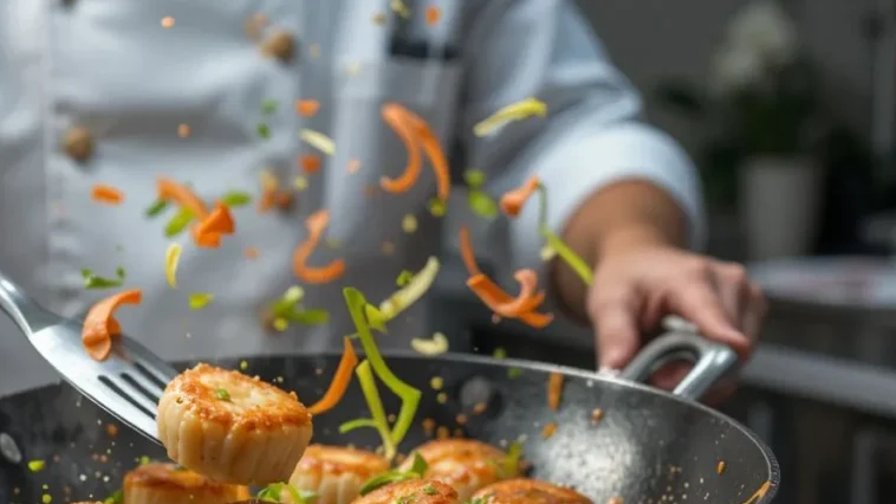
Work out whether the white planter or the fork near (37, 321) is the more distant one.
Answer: My answer is the white planter.
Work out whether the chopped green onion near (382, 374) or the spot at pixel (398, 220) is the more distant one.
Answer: My answer is the spot at pixel (398, 220).
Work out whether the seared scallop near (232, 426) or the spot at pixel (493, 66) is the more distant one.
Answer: My answer is the spot at pixel (493, 66).
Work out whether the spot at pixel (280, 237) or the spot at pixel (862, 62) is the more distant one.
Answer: My answer is the spot at pixel (862, 62).
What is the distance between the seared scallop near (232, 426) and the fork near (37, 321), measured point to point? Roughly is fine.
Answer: Roughly 0.1m.
